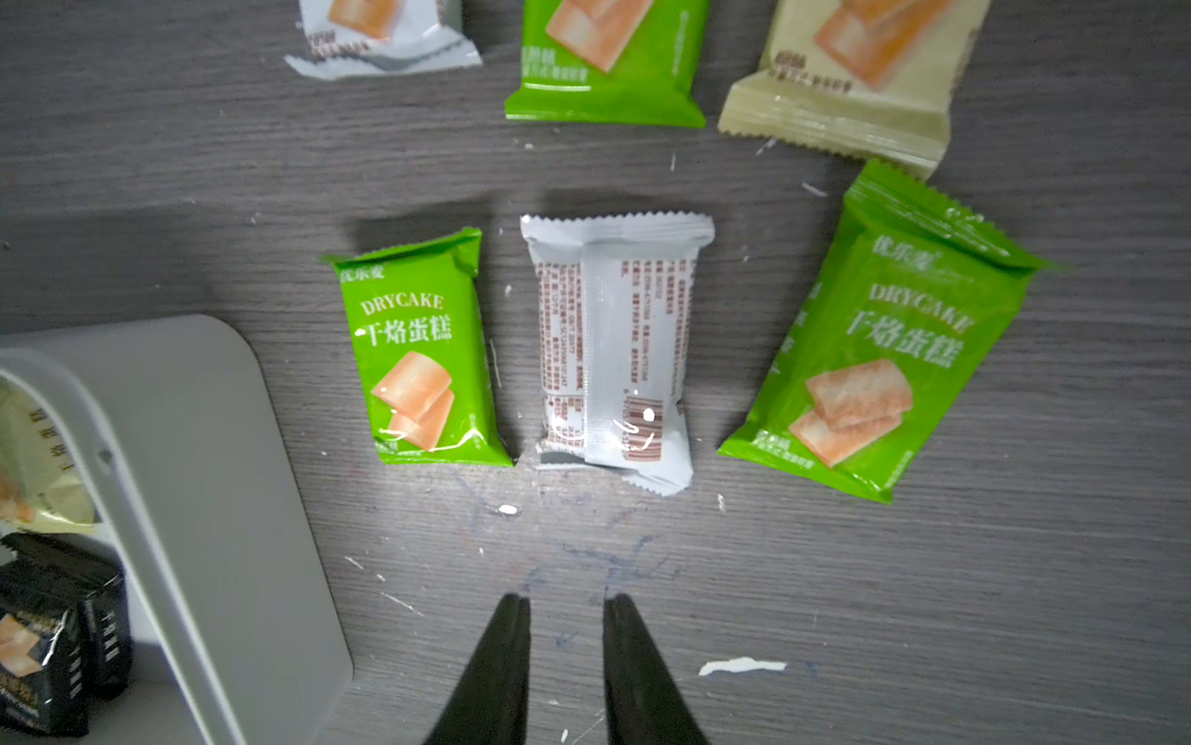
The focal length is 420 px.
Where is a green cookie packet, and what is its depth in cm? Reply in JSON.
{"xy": [610, 55], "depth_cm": 10.4}
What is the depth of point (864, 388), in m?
0.119
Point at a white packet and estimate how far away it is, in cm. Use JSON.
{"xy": [614, 267], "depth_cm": 11.9}
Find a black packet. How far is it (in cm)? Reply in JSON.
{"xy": [97, 575], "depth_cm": 20.1}
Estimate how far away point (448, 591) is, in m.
0.184
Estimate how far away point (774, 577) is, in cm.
15.6
